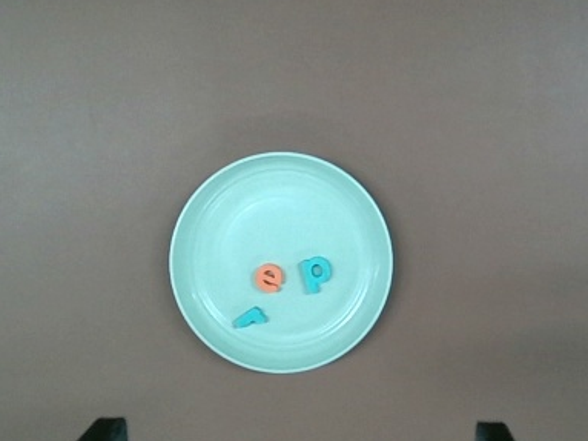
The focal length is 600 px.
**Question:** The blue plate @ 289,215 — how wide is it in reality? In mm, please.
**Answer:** 199 millimetres

